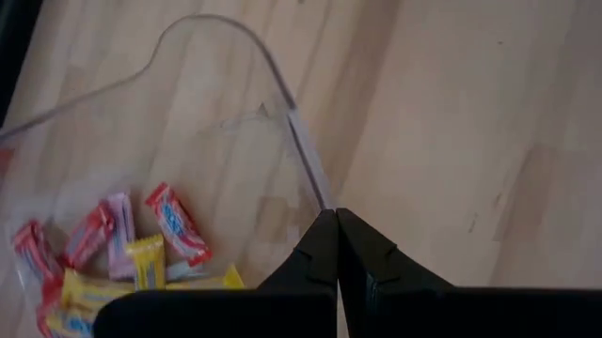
**Question:** please estimate depth for point [441, 183]
A) 0.206 m
B) 0.133 m
**Answer:** A

**Question:** Distance of point [244, 155] from the lens?
A) 0.054 m
B) 0.220 m
C) 0.109 m
**Answer:** B

**Question:** Can you tell how far point [161, 199] is from the camera?
A) 0.411 m
B) 0.224 m
**Answer:** B

**Question:** Depth reading at point [59, 128]?
A) 0.398 m
B) 0.140 m
C) 0.236 m
**Answer:** C

